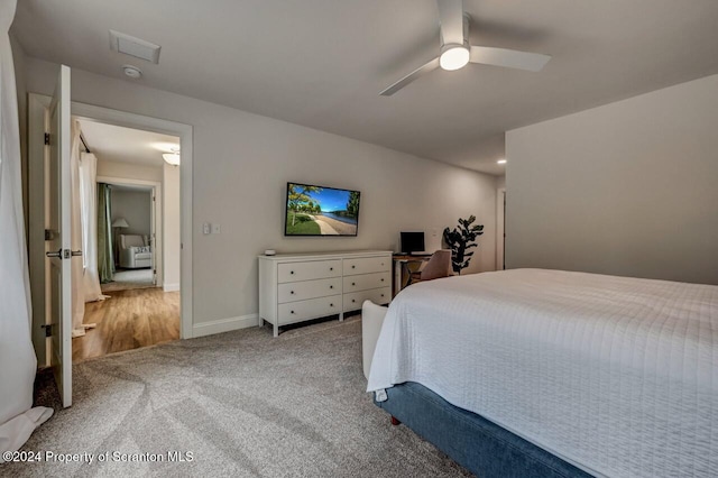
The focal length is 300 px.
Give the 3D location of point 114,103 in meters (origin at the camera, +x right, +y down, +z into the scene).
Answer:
(-2.07, -1.15, 2.54)

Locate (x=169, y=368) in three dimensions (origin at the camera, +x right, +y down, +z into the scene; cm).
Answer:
(-144, 99, 228)

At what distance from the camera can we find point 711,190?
253 centimetres

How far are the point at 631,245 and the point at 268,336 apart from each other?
370cm

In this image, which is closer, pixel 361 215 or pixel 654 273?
pixel 654 273

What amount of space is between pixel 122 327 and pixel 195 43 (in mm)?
3025

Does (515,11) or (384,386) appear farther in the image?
(515,11)

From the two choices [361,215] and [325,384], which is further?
[361,215]

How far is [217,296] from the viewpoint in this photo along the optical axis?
10.1 ft

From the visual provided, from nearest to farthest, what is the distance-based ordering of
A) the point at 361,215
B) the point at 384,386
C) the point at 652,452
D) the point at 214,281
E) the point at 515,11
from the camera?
the point at 652,452 < the point at 384,386 < the point at 515,11 < the point at 214,281 < the point at 361,215

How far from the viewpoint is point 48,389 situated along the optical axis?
196cm

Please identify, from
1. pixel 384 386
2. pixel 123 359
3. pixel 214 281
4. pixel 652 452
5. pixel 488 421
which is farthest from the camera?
pixel 214 281

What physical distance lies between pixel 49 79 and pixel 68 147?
1.12 m

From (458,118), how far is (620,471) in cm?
323

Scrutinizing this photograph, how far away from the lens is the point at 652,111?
277 centimetres

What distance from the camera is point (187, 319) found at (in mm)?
2891

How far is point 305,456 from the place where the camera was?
4.60 feet

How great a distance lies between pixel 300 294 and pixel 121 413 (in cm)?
166

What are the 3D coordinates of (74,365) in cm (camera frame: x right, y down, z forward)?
(-223, 99, 234)

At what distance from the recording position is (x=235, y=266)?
319 centimetres

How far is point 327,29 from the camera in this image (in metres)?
1.90

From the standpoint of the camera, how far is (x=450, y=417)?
125 centimetres

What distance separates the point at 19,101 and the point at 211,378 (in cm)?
236
